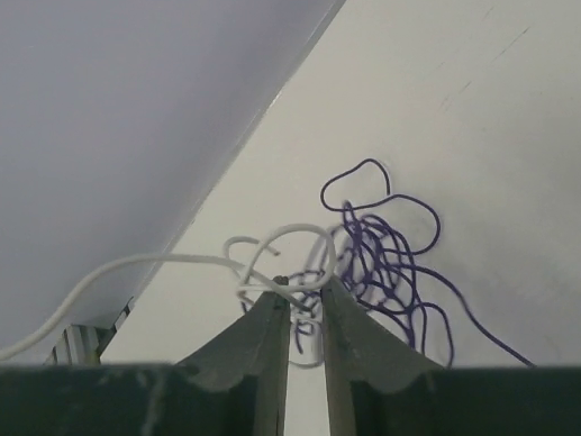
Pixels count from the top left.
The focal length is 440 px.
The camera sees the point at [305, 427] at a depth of 26cm.
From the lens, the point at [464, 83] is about 24cm away.
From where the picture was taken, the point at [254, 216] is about 34cm away.
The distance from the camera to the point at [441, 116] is 25cm.
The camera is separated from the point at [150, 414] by 3cm.
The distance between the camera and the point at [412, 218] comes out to 24cm.
